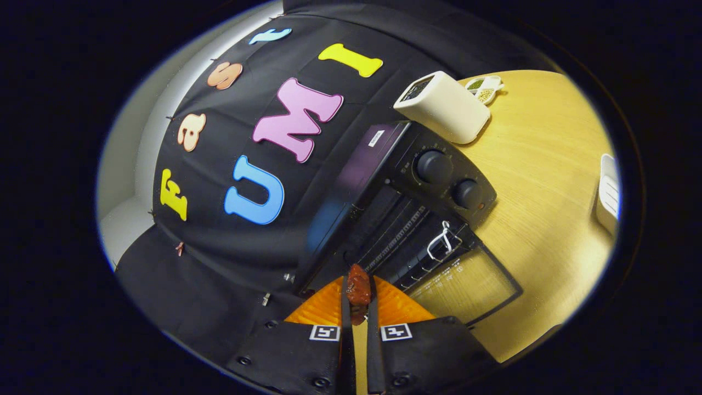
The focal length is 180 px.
Input: Could you estimate how far the white box-shaped appliance at (443, 107) is from the camera?
A. 7.3 centimeters
B. 45.5 centimeters
C. 13.4 centimeters
D. 24.7 centimeters
Output: D
Input: Compare the depth of the toaster oven at (405, 192) and the spot at pixel (499, 195). Which is farther?
A. the spot at pixel (499, 195)
B. the toaster oven at (405, 192)
Output: A
Input: Give me the range from the camera to the spot at pixel (468, 220).
A. 42.3 centimeters
B. 203.5 centimeters
C. 92.8 centimeters
D. 19.3 centimeters
Output: D
Input: Which is more close to camera, the spot at pixel (304, 137) or the spot at pixel (451, 126)?
A. the spot at pixel (451, 126)
B. the spot at pixel (304, 137)
Output: A
